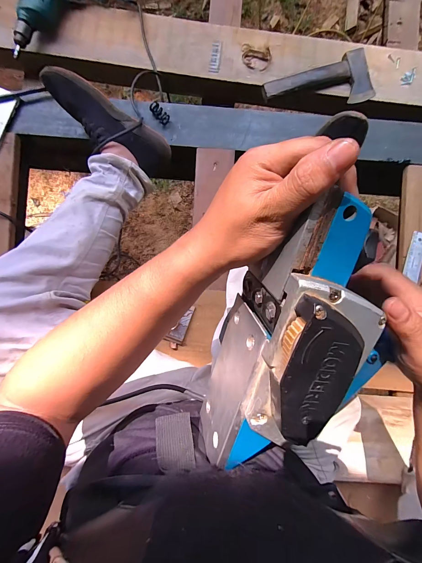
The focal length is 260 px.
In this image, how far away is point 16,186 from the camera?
0.63 metres

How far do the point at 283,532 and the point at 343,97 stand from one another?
33.30 inches

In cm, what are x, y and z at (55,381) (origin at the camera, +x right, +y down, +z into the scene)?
(-12.9, 8.3, 21.5)

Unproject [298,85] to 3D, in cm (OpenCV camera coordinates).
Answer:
(21.6, -48.3, 64.2)

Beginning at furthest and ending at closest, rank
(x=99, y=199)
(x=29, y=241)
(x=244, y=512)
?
(x=99, y=199)
(x=29, y=241)
(x=244, y=512)

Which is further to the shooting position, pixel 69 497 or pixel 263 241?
pixel 69 497

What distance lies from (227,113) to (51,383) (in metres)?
0.64

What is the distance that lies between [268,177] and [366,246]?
9.8cm

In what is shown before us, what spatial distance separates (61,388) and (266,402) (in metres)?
0.17

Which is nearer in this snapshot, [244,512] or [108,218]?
[244,512]

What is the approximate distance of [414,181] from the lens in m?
0.62

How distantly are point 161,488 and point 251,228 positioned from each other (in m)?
0.19

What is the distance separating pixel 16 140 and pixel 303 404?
807 millimetres

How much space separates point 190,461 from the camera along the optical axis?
248mm

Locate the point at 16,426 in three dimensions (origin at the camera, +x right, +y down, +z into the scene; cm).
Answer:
(-15.1, 11.3, 20.2)

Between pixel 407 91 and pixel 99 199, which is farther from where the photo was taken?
pixel 407 91

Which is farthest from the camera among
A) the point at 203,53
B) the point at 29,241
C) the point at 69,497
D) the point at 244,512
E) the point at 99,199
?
the point at 203,53

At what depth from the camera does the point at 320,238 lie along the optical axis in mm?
170

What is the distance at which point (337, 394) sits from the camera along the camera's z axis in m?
0.18

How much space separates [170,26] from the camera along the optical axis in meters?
0.68

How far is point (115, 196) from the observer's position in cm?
49.5

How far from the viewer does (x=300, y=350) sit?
0.527ft

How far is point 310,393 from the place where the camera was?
17.7cm
